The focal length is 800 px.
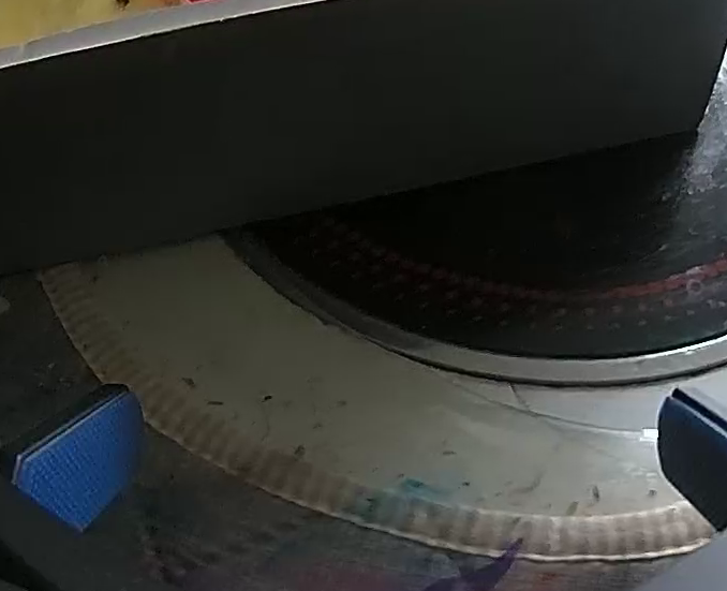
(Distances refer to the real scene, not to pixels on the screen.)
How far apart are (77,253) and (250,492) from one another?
0.270ft

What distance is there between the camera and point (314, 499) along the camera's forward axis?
164mm

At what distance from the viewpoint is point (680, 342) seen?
183 mm

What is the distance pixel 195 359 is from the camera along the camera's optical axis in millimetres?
188

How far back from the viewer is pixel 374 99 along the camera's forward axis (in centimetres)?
18.4

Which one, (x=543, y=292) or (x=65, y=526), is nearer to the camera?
(x=65, y=526)

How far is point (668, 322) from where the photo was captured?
0.19 meters

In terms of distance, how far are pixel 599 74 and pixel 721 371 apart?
0.271 feet

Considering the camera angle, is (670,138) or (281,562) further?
(670,138)

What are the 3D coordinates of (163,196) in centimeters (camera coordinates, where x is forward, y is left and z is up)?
(19.3, 5.0, 2.4)

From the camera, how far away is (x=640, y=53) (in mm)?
194

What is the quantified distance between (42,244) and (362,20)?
10.1 cm

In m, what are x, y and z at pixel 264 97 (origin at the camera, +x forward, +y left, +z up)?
(0.175, 0.023, 0.044)

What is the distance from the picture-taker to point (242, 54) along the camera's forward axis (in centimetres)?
16.2

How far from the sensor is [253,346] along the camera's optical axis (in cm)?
19.0

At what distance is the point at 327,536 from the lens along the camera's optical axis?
0.520 feet

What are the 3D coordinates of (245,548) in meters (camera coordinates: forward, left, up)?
(0.158, 0.024, -0.052)

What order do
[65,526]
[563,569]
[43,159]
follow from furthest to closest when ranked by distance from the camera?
[43,159]
[563,569]
[65,526]

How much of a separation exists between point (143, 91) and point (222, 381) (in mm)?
68

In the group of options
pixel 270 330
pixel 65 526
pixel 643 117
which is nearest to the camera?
pixel 65 526

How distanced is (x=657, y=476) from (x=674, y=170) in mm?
99

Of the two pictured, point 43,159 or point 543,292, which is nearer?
point 43,159

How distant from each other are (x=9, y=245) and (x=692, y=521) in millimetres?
175
